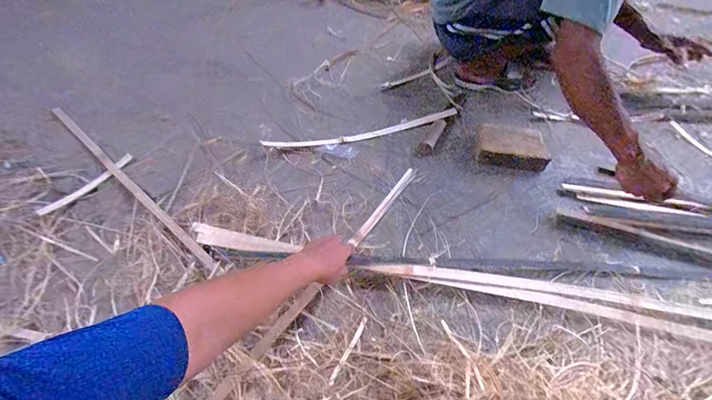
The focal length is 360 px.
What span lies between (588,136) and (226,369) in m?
1.017

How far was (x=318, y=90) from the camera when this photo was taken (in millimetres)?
1021

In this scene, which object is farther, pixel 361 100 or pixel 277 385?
pixel 361 100

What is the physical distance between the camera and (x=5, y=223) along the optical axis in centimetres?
72.1

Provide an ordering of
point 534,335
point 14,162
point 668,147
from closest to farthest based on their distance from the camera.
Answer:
point 534,335 → point 14,162 → point 668,147

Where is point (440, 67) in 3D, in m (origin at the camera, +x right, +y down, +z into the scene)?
(0.263, -0.413, 1.110)

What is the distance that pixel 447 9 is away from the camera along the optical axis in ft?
3.139

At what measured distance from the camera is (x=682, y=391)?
1.971ft

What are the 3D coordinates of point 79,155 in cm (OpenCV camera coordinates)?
(-64.2, -10.4, 82.5)

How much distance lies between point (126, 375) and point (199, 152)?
0.655 m

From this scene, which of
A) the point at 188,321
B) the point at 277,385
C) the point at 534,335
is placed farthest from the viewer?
the point at 534,335

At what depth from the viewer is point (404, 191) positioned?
844 mm

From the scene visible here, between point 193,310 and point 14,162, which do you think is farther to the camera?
point 14,162

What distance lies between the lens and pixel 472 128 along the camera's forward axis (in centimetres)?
94.9

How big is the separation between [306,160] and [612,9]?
0.698 metres

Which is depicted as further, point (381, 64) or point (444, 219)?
point (381, 64)

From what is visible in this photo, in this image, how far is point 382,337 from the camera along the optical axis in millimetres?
644

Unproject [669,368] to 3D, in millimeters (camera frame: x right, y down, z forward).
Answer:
(549, 295, 622)

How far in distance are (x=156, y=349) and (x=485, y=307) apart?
568mm

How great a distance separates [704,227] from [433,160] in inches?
23.94

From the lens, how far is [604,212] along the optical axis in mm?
811

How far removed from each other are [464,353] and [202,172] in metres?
0.670

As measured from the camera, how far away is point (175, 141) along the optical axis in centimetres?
87.3
